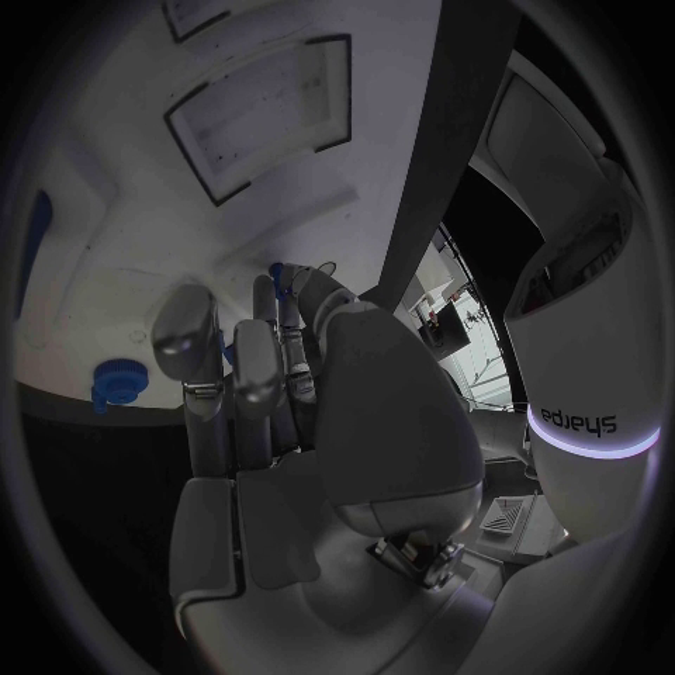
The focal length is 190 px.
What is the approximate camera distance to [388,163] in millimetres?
110

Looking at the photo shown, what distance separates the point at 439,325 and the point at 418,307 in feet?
0.79

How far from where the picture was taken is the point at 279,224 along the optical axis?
11.0 centimetres

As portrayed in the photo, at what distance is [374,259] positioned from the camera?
8.36 inches

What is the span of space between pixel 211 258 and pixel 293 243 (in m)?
0.06

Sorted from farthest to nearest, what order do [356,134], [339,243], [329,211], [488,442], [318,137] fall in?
[488,442] > [339,243] > [329,211] > [356,134] > [318,137]

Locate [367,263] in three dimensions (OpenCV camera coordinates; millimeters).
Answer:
(40, -69, 211)

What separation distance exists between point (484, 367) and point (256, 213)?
4.16 meters

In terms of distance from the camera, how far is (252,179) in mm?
66

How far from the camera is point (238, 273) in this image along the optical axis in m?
0.12

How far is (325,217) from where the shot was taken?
0.12 meters

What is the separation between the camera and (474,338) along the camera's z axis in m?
2.99

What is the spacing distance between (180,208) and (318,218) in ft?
0.28

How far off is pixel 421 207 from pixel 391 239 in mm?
45

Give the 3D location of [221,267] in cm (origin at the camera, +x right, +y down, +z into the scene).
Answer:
(-7.6, -3.8, 11.2)

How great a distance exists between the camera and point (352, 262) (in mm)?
190

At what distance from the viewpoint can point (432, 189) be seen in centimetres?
15.6

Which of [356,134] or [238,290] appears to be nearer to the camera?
[356,134]

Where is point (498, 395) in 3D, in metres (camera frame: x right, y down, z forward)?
(3.193, 0.908, 2.747)

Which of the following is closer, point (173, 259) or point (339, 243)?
point (173, 259)

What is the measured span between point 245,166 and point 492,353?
13.199 feet

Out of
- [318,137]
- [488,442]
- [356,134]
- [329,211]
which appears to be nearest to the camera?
[318,137]

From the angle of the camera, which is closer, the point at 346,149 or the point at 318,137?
the point at 318,137
